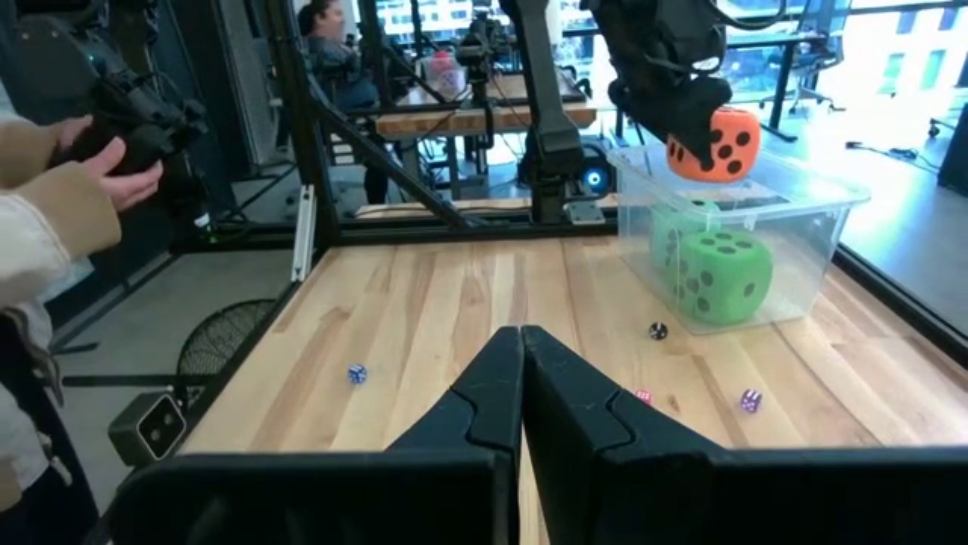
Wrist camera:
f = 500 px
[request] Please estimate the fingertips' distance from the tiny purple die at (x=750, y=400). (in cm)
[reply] 40.5 cm
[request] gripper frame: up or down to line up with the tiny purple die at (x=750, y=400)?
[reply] down
